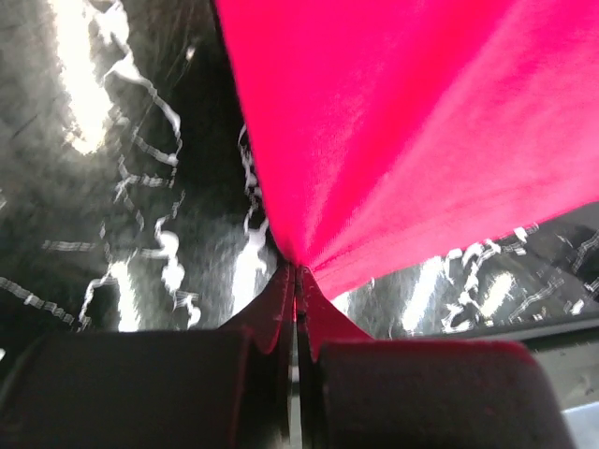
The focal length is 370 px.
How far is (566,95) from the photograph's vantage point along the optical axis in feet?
0.46

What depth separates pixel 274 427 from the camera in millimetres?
68

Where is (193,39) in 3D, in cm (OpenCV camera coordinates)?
(-3.0, -5.2, 10.1)

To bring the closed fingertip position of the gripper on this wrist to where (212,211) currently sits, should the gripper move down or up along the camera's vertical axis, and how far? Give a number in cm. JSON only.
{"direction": "up", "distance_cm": 2.5}

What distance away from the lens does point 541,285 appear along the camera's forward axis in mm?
230

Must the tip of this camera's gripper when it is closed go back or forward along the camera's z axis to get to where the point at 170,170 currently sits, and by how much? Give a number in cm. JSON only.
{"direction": "back", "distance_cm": 2.8}

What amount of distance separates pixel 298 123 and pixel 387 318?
0.13 meters

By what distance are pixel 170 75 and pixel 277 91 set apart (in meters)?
0.03

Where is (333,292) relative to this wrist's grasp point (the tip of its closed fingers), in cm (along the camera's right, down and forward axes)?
(1.8, 1.2, 2.8)

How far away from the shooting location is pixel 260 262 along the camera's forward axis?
0.15m

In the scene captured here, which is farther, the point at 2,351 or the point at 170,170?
the point at 2,351

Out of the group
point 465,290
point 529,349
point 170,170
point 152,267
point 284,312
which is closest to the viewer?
point 284,312

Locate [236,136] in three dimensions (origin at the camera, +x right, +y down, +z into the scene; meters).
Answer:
(-0.021, -0.030, 0.120)

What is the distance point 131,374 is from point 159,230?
0.11 m

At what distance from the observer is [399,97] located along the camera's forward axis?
12.5 centimetres

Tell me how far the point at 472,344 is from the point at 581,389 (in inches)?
17.67

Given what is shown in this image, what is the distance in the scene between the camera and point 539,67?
131 millimetres

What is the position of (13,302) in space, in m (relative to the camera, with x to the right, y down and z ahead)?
(-0.107, 0.028, 0.134)

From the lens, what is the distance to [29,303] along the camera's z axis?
0.14 meters

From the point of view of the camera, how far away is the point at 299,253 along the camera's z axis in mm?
151

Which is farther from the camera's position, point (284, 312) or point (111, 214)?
point (111, 214)

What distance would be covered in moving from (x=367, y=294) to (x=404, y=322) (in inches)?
1.62

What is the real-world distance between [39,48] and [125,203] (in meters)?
0.05

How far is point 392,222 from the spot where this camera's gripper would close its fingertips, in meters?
0.05

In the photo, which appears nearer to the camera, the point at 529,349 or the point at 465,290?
the point at 465,290

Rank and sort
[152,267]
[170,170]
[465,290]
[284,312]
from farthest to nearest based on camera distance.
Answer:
1. [465,290]
2. [152,267]
3. [170,170]
4. [284,312]

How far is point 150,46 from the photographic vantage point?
9.9 cm
